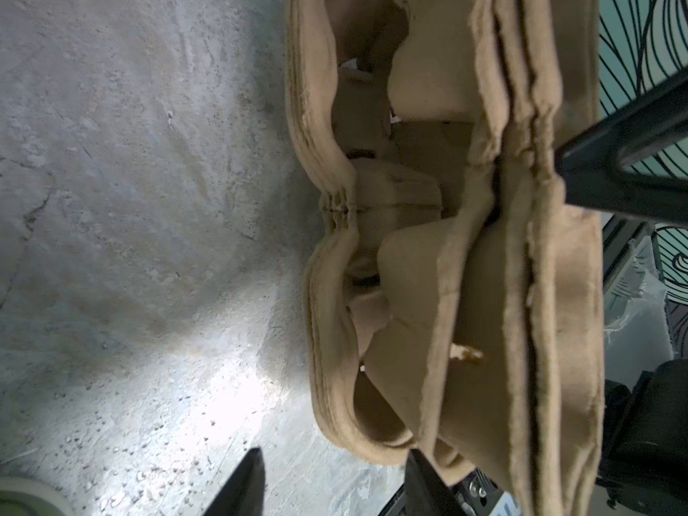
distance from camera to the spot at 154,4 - 151 millimetres.
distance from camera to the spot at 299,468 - 186 millimetres.
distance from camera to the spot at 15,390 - 125 millimetres.
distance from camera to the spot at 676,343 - 484 millimetres.
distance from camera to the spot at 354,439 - 123 millimetres.
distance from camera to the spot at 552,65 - 79 millimetres.
